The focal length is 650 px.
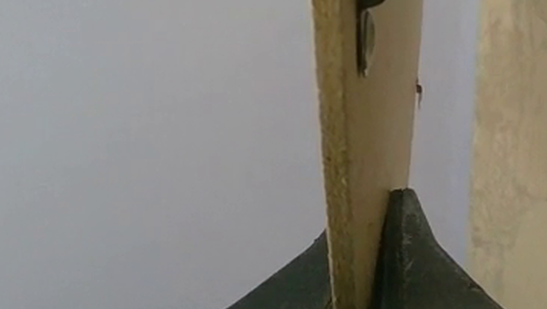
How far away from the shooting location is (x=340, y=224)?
8.4cm

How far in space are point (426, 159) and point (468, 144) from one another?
0.048 meters

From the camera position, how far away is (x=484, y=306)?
83 mm

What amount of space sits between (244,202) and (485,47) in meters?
0.283

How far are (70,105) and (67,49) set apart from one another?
50mm

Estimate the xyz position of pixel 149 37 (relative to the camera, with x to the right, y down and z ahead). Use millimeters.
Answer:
(-109, -108, 627)

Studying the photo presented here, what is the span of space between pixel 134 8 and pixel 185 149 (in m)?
0.138

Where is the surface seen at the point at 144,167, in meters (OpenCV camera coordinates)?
(-0.115, 0.010, 0.651)

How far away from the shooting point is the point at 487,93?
620 mm

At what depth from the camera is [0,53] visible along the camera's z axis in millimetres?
619

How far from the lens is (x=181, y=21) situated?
627 millimetres

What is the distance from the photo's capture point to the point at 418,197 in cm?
69.3

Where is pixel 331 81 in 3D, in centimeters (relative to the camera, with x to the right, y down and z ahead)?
(0.7, -0.8, 7.5)

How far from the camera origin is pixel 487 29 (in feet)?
2.019

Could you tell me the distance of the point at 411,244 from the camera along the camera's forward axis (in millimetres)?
109

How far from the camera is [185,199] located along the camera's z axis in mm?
661
